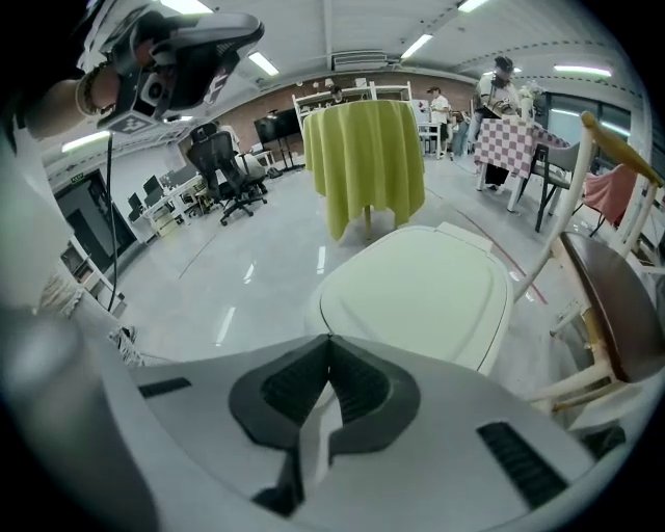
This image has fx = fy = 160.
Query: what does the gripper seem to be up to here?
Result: approaching a white lid-like object
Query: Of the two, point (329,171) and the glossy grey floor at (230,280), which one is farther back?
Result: Of point (329,171) and the glossy grey floor at (230,280), the more distant from the viewpoint is the glossy grey floor at (230,280).
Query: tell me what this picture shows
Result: a fisheye view from a gripper in a bright indoor room, with a pale rounded object in front, a table under a yellow-green cloth, several chairs and some people in the background.
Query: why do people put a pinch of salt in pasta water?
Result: it seasons the pasta while it cooks.
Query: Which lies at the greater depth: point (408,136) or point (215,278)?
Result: Of point (408,136) and point (215,278), the more remote from the camera is point (215,278).
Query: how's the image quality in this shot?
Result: it's brightly lit from the ceiling but a bit soft, with strong fisheye distortion and dark corners.
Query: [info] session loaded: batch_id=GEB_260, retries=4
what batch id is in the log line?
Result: the batch id is GEB_260.
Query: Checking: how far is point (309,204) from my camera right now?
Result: Measured from the camera, point (309,204) is 1.633 m away.
